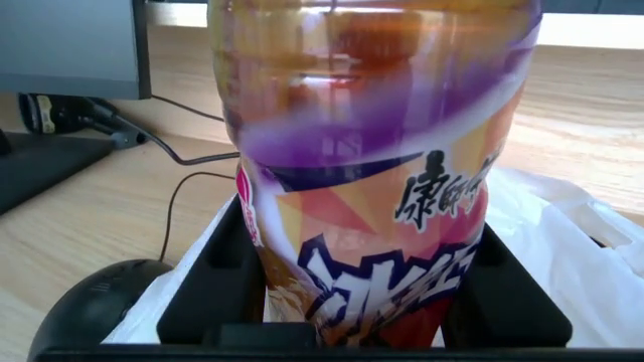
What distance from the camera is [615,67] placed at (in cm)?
30.0

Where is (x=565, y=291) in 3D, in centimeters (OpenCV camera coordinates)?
(14.2, 6.4, 19.0)

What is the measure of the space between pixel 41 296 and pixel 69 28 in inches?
8.52

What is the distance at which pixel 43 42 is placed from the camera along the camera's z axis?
287 mm

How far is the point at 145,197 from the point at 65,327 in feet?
0.622

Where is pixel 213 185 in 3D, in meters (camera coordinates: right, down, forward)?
(-0.120, 0.006, 0.376)

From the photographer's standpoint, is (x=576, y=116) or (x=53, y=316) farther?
(x=576, y=116)

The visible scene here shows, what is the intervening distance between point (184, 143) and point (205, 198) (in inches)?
6.13

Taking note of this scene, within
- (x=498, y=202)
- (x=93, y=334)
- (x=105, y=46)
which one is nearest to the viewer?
(x=93, y=334)

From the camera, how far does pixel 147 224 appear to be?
1.025 ft

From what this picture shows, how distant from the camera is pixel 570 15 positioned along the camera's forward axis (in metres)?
0.223

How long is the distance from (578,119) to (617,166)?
0.066m

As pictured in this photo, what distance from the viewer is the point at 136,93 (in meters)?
0.288

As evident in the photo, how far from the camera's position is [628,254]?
0.601 feet

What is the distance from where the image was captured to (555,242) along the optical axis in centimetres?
20.0

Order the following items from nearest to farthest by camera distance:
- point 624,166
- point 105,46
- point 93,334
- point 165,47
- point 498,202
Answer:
point 93,334
point 498,202
point 105,46
point 624,166
point 165,47

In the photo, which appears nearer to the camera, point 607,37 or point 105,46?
point 607,37

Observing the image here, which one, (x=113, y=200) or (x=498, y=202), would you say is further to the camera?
(x=113, y=200)

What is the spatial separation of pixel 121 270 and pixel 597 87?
16.97 inches

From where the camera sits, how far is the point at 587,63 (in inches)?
12.01

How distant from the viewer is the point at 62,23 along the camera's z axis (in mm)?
279

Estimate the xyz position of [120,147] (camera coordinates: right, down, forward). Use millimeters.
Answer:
(-271, -45, 449)

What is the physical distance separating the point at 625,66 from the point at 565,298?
244 millimetres
